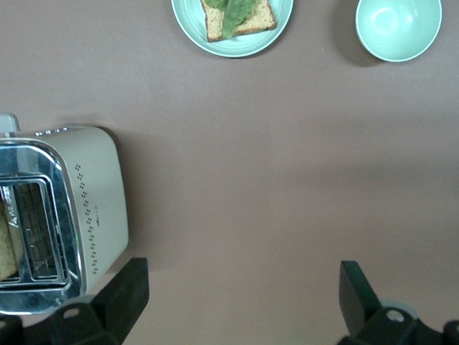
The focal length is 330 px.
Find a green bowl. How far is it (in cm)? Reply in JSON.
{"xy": [399, 7], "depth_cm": 53.8}
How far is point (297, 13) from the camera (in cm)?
55.0
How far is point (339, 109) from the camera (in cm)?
58.2
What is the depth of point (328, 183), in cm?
60.8
